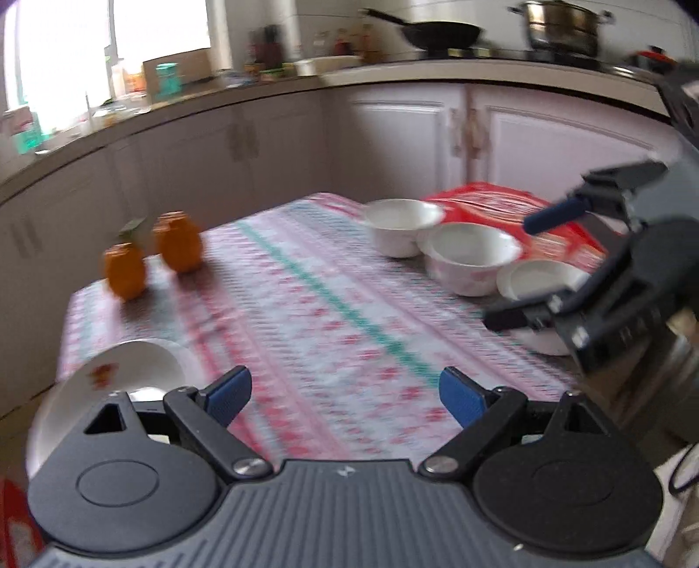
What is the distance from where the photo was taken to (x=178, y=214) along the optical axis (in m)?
0.42

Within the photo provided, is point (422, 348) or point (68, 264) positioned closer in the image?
point (422, 348)

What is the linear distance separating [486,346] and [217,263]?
0.39m

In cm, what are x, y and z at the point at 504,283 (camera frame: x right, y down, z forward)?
(14.5, -0.9, 27.3)

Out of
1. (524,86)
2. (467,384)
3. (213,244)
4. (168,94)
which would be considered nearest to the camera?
(467,384)

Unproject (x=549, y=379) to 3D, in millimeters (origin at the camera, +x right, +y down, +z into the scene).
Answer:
(179, 75, 239)

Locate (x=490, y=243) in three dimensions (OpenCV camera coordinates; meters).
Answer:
(0.177, -0.061, 0.370)

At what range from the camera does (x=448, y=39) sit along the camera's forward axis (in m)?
0.79

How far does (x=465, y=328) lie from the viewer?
1.014ft

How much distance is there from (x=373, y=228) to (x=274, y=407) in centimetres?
24.2

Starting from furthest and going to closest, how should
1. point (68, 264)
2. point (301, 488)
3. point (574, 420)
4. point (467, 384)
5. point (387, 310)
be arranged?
point (68, 264)
point (387, 310)
point (467, 384)
point (574, 420)
point (301, 488)

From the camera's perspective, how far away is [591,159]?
0.55m

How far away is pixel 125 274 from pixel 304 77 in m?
1.02

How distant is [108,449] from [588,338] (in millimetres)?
148

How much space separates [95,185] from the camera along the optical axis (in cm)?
75.7

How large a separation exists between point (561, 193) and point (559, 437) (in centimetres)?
81.7

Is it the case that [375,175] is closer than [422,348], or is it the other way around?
[422,348]

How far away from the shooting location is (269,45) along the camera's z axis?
3.996 feet

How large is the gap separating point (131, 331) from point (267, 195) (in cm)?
94.4

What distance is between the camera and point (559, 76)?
0.47m

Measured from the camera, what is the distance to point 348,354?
0.980ft

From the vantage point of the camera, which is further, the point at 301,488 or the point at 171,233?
the point at 171,233

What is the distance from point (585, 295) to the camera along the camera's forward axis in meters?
0.11
